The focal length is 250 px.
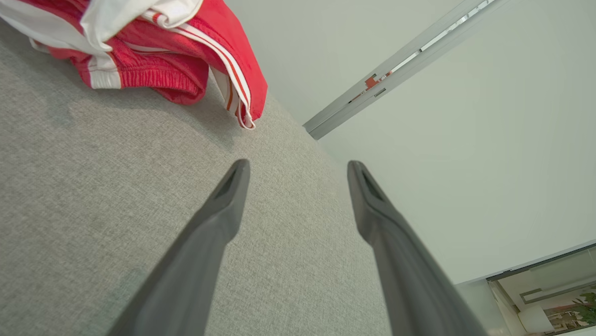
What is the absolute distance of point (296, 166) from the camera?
339 mm

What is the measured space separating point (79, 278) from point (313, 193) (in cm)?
25.4

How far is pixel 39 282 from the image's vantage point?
11.2cm

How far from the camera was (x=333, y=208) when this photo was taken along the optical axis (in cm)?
35.8

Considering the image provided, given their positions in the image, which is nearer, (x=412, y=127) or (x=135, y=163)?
(x=135, y=163)

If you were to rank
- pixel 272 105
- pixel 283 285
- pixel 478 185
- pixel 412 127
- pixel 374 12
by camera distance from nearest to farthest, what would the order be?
pixel 283 285 → pixel 272 105 → pixel 374 12 → pixel 412 127 → pixel 478 185

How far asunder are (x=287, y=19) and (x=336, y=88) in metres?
0.224

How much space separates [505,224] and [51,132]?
3.926 ft

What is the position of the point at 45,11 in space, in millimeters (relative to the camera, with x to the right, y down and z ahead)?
(-150, -93, 127)

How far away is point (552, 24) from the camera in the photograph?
1.789 ft

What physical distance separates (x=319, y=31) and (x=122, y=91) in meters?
0.551

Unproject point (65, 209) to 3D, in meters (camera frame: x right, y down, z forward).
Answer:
(-0.133, 0.024, 0.132)

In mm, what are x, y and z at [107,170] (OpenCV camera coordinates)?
(-128, 2, 157)

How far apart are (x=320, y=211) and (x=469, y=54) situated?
0.605m

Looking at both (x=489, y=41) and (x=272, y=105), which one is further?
(x=489, y=41)

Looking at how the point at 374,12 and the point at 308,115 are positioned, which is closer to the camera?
the point at 374,12

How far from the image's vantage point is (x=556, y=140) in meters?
0.698

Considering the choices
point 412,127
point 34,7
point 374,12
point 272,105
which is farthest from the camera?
point 412,127

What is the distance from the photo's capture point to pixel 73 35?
0.135 meters

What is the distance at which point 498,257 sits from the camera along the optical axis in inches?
39.02

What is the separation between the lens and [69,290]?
120 millimetres

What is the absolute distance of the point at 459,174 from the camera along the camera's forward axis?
2.638 ft

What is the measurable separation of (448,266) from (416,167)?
1.760 feet
